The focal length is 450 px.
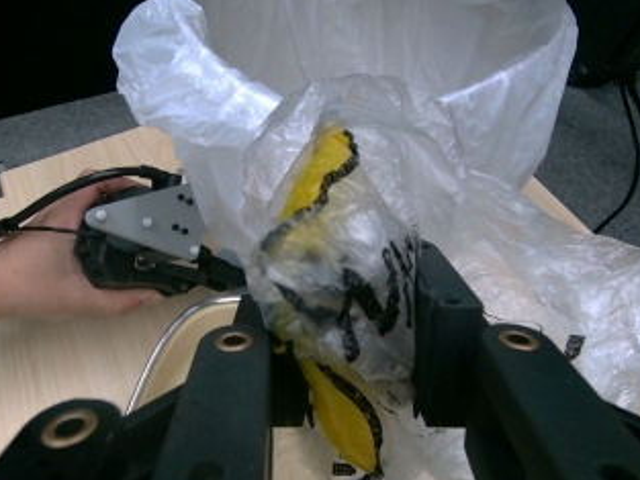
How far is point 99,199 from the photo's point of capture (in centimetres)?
30.5

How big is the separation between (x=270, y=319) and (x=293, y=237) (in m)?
0.015

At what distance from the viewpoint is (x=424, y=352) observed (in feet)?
0.257

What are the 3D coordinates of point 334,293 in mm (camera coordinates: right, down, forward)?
(2, 9, 76)

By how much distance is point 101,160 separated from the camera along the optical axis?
1.610 feet

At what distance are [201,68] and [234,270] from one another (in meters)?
0.145

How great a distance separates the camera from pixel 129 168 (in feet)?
0.935

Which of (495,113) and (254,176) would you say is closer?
(254,176)

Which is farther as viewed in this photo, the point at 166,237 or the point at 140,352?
the point at 140,352

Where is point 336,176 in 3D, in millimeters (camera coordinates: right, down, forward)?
(3, -12, 87)

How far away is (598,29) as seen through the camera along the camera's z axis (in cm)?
147.8

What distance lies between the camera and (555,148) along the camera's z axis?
4.769 ft

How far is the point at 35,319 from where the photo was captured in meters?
0.382

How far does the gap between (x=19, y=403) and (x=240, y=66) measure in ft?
1.046

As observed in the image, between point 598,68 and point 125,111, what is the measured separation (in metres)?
1.624

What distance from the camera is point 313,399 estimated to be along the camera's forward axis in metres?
0.086

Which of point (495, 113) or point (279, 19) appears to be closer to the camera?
point (495, 113)

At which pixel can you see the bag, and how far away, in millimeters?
(338, 229), 79 millimeters

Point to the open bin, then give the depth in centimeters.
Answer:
(369, 58), 38.6 centimeters
